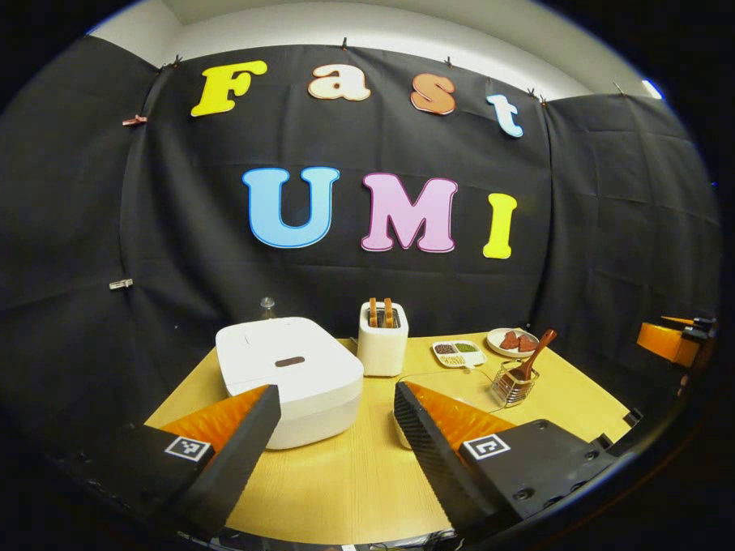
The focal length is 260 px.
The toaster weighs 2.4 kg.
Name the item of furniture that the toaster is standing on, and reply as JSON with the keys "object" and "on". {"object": "toaster", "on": "table"}
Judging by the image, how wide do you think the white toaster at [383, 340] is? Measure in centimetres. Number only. 11.9
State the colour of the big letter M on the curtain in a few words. Pink-purple
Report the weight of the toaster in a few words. 2.4 kg
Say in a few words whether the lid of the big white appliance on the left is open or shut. Shut
